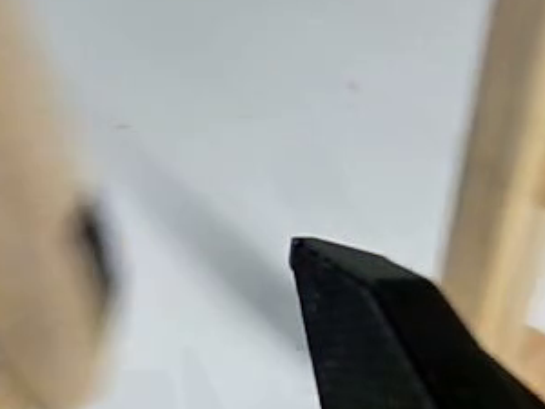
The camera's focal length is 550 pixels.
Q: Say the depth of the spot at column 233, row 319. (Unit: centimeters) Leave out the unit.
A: 28.8
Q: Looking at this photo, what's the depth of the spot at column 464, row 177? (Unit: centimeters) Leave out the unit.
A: 17.9
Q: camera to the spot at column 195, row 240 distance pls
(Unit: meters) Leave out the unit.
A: 0.330
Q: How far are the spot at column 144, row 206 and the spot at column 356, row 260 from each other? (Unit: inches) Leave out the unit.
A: 11.0
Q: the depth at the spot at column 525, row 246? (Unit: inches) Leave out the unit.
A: 7.3
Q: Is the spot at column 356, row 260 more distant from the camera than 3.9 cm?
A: Yes
